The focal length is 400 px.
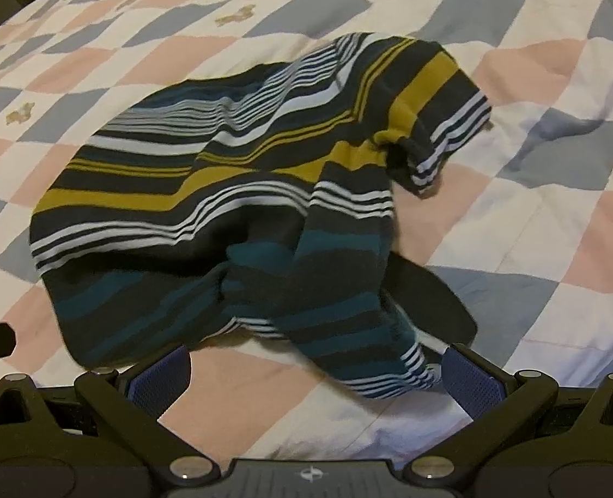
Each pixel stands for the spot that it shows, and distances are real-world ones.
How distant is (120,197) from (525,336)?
456 mm

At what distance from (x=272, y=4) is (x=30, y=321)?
0.643 m

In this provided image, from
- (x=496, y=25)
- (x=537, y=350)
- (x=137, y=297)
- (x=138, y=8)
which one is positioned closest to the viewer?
(x=537, y=350)

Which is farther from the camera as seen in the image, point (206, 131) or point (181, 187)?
point (206, 131)

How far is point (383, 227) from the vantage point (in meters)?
0.363

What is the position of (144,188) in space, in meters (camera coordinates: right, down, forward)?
(-0.196, -0.074, 0.464)

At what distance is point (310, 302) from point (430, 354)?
4.41 inches

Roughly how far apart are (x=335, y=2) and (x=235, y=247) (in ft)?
1.582

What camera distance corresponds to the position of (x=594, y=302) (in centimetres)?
32.9

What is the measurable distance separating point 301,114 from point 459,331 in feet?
0.983

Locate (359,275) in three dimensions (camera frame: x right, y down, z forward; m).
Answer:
(0.039, 0.019, 0.299)

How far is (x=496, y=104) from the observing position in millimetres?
446

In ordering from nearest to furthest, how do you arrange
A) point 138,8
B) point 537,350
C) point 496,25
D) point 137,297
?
point 537,350, point 137,297, point 496,25, point 138,8

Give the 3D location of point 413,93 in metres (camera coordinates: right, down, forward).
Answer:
(0.117, -0.171, 0.414)

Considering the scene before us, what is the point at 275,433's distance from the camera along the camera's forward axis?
1.125 ft

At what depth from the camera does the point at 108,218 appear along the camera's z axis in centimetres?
40.4

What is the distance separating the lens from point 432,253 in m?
0.380

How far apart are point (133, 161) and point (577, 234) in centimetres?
52.6

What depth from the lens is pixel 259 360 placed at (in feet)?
1.238

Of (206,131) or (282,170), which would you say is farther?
(206,131)

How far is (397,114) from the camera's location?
0.404 metres

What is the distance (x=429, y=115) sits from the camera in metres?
0.410

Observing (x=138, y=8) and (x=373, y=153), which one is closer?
(x=373, y=153)
